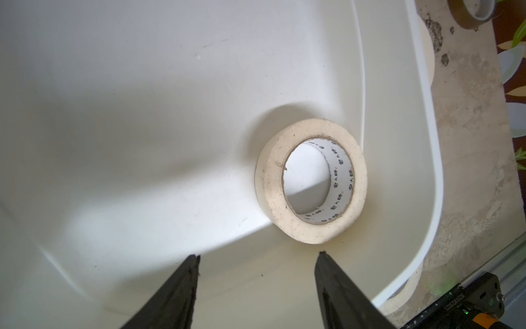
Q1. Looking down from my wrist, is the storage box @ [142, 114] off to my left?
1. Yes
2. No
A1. 1

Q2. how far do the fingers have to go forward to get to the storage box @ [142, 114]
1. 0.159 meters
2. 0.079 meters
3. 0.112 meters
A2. 3

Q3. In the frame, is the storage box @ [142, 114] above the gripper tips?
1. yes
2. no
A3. 1

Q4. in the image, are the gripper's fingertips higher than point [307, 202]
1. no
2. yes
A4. 1

